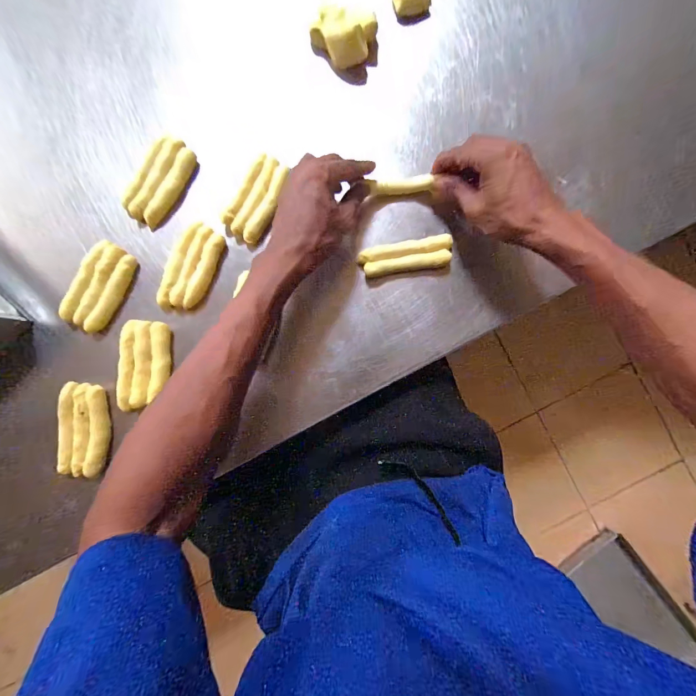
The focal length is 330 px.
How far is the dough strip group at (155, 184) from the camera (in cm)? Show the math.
Endpoints: (185, 143), (136, 221)
Actual size ≈ 11.0 cm
Size in pixels = sqrt((185 - 136)^2 + (221 - 143)^2) = 92 px
Depth = focal length * actual size / size in pixels = 330 * 11.0 / 92 = 39.5 cm
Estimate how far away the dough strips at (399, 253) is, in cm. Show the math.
Endpoints: (357, 263), (452, 246)
Actual size ≈ 11.4 cm
Size in pixels = sqrt((452 - 357)^2 + (263 - 246)^2) = 97 px
Depth = focal length * actual size / size in pixels = 330 * 11.4 / 97 = 38.8 cm
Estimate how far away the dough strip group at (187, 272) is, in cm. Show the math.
Endpoints: (203, 223), (165, 310)
Actual size ≈ 11.3 cm
Size in pixels = sqrt((203 - 165)^2 + (310 - 223)^2) = 95 px
Depth = focal length * actual size / size in pixels = 330 * 11.3 / 95 = 39.3 cm
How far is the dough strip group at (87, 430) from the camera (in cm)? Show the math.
Endpoints: (85, 382), (84, 478)
Actual size ≈ 11.2 cm
Size in pixels = sqrt((85 - 84)^2 + (478 - 382)^2) = 96 px
Depth = focal length * actual size / size in pixels = 330 * 11.2 / 96 = 38.5 cm
